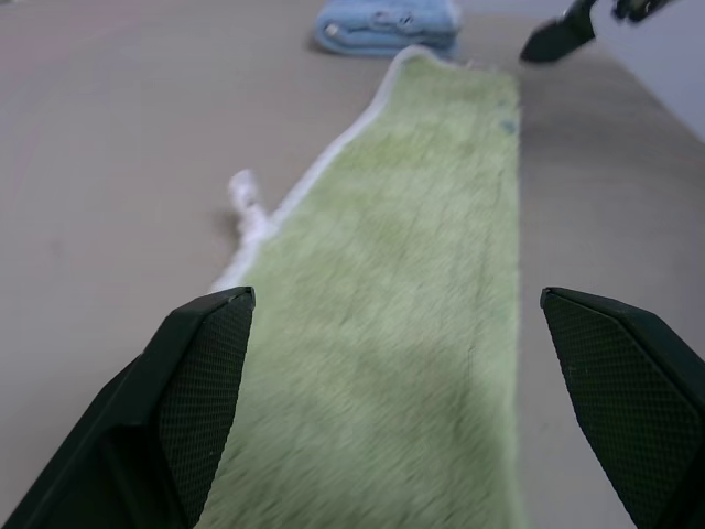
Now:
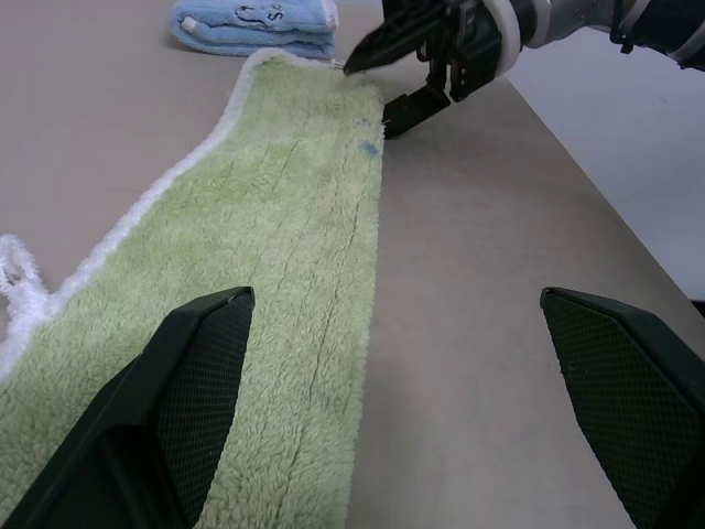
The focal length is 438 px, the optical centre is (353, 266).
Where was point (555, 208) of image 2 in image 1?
[686, 187]
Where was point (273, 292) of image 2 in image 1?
[432, 236]
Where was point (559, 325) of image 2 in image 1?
on the gripper
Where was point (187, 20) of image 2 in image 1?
[330, 26]
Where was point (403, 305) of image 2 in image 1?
[547, 253]
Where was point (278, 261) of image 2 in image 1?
[436, 211]
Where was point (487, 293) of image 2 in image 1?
[623, 250]
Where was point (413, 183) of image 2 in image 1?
[543, 160]
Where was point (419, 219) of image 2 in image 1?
[552, 189]
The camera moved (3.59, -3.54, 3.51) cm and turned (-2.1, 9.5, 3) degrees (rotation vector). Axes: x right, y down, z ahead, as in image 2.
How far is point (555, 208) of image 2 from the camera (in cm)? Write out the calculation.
Same point in image 1: (686, 187)
Lens distortion: small
Corrected for the turn = (686, 187) rotated by (2.1, -9.5, -3) degrees = (581, 165)
Parallax in y = 165 - 208 = -43 px
Pixels from centre = 165 - 266 = -101 px
Depth = (focal length × move down - pixels from centre × move ahead) / parallax = (438 × (-3.54) - (-101) × 3.51) / (-43) = (-1550.52 - (-354.51)) / (-43) = -1196.01 / (-43) = 27.8 cm
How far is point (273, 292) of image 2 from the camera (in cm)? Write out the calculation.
Same point in image 1: (432, 236)
Lens distortion: small
Corrected for the turn = (432, 236) rotated by (2.1, -9.5, -3) degrees = (357, 218)
Parallax in x = 357 - 273 = 84 px
Pixels from centre = 357 - 353 = 4 px
Depth = (focal length × move right - pixels from centre × move ahead) / parallax = (438 × 3.59 - 4 × 3.51) / 84 = (1572.42 - 14.04) / 84 = 1558.38 / 84 = 18.6 cm
